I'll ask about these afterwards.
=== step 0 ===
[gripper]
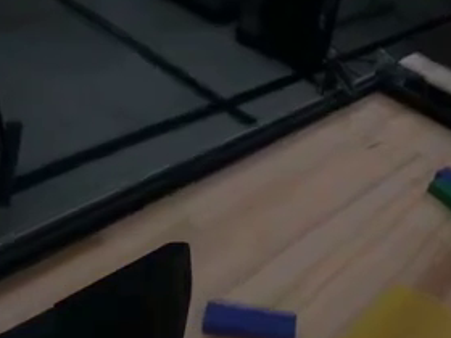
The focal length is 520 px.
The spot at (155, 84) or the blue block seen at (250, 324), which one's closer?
the blue block seen at (250, 324)
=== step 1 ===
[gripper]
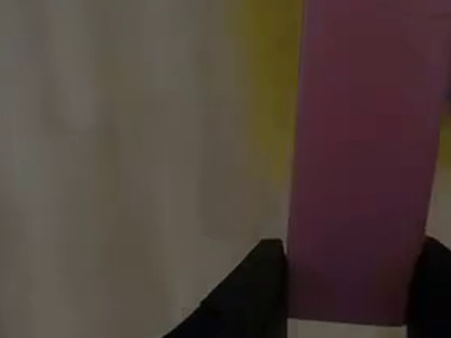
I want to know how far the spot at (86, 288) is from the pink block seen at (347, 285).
0.26m
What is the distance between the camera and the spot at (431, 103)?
0.08m
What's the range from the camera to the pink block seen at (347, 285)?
0.09m
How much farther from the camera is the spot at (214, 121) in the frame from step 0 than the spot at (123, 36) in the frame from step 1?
1.97m
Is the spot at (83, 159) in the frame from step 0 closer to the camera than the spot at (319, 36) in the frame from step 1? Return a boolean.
false
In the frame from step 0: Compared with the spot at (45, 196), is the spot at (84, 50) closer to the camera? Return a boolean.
false
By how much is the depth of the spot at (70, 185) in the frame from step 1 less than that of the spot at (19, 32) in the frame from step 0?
2.40m
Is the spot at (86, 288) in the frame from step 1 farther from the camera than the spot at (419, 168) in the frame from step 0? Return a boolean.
false
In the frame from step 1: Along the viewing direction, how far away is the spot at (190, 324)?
0.07m
